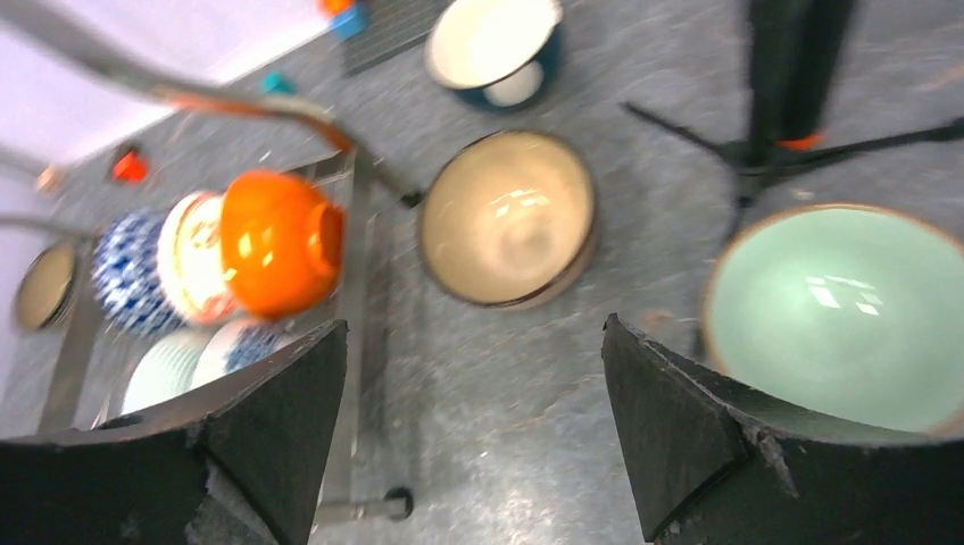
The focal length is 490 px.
Q: lateral offset of the tan bowl seen at (507, 237) from the end effector's fingertips. Use a full sentence.
The off-center distance of the tan bowl seen at (507, 237) from the gripper centerline is 2.4 centimetres right.

How far are the pincers' tips from the pale green bowl seen at (834, 301)? Use a full sentence.
The straight-line distance between the gripper tips and the pale green bowl seen at (834, 301) is 22.9 centimetres.

Do you know how far the fingertips are from the orange bowl seen at (282, 224)? Use a full sentence.
The gap from the gripper tips to the orange bowl seen at (282, 224) is around 23.4 centimetres.

Would the tan bowl seen at (507, 237) remain out ahead of the end effector after it moves 13 centimetres forward?
Yes

